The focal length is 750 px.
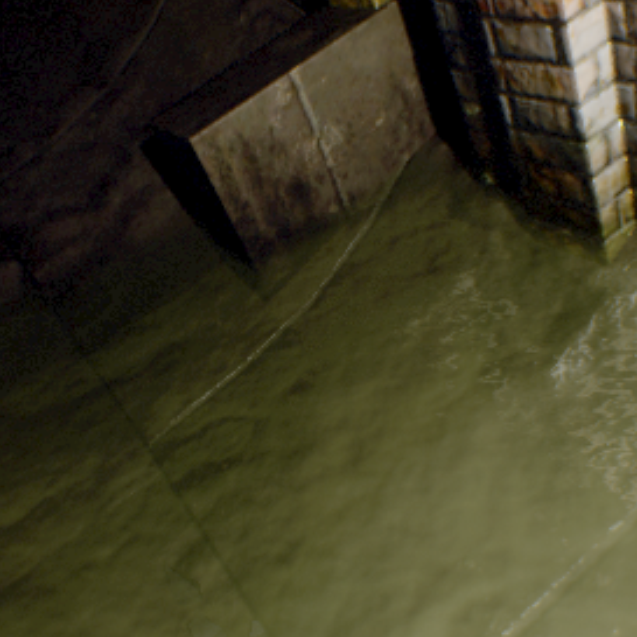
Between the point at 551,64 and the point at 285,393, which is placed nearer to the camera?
the point at 551,64

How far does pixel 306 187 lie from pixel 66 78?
1.55m

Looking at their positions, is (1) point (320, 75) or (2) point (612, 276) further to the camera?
(1) point (320, 75)

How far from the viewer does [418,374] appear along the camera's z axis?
2.05 m

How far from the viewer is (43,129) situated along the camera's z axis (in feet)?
10.2

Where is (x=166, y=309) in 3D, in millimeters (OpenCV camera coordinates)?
(-546, -26, 2603)

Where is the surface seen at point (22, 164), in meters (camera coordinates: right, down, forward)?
(-1.25, -0.63, 3.05)

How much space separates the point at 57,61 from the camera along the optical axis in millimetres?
3274

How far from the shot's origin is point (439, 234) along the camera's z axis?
226 cm

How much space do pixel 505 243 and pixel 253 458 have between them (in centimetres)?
90

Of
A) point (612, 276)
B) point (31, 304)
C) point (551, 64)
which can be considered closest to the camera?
point (551, 64)

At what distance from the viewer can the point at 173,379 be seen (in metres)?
2.47

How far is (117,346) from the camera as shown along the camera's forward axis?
8.39 ft

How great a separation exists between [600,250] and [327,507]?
882 millimetres

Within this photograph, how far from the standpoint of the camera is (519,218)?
6.78 ft

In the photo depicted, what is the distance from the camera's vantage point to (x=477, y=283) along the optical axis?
2.08m

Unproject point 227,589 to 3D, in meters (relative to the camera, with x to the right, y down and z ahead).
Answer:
(-0.25, 0.74, 1.96)

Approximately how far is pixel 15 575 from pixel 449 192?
1818 mm

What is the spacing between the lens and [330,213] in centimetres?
236

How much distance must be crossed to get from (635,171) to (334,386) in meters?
0.93

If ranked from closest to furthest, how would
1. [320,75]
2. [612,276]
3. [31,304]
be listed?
[612,276], [320,75], [31,304]

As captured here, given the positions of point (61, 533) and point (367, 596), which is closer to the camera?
point (367, 596)

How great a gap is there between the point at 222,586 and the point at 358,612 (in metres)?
0.50
